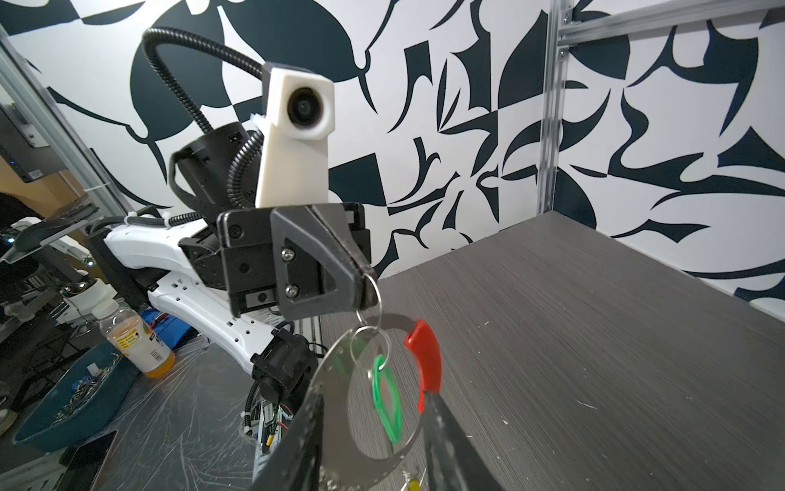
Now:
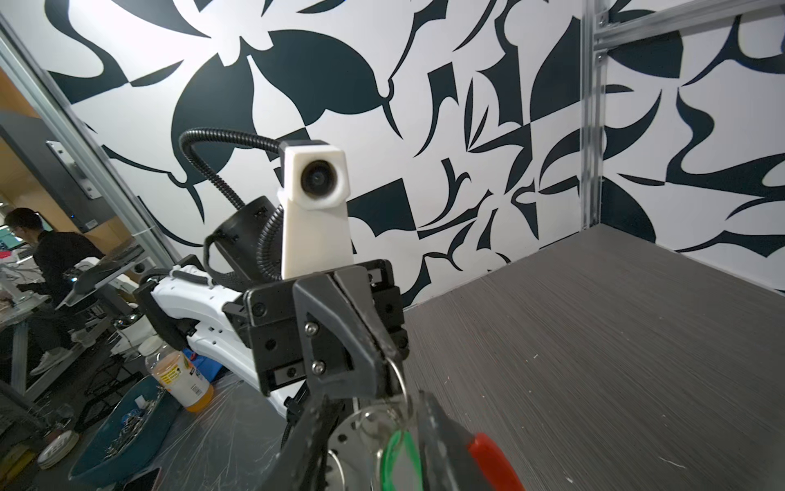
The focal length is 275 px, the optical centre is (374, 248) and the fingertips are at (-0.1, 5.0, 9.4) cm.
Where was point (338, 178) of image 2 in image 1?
[325, 110]
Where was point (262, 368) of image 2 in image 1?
[234, 289]
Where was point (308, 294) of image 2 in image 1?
[287, 220]
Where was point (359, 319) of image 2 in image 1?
[338, 244]
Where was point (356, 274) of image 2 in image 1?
[333, 209]
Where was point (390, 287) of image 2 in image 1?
[361, 229]
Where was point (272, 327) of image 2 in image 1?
[247, 250]
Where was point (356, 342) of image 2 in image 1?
[336, 261]
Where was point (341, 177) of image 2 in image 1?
[327, 110]
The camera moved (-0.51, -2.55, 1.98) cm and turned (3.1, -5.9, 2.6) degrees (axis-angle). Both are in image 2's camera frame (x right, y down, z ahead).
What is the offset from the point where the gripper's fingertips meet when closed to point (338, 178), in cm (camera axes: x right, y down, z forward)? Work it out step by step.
Same point in image 1: (325, 110)
Lens distortion: small, but non-square pixels can throw off triangulation
Depth ~ 16.5 cm
Right of the camera ~ -2.2 cm
Down from the camera ~ -3.9 cm
Offset = (right, down, depth) - fingertips = (-2.2, -3.9, 16.5) - (-0.1, 5.0, 9.4) = (-2.1, -8.9, 7.1) cm
Is that point where the fingertips would close? no
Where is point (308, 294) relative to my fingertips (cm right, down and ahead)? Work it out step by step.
Same point in image 1: (287, 220)
Lens distortion: small, but non-square pixels can throw off triangulation
Depth ~ 14.9 cm
Right of the camera = (x - centre x) * depth / focal length = (308 - 374) * 14.9 / 275 = -3.6 cm
Down from the camera = (y - centre y) * depth / focal length = (294 - 248) * 14.9 / 275 = 2.5 cm
Offset = (right, down, depth) - fingertips = (-3.6, 2.5, 14.9) - (-0.1, 5.0, 9.4) = (-3.5, -2.5, 5.5) cm
Is that point where the fingertips would close? no
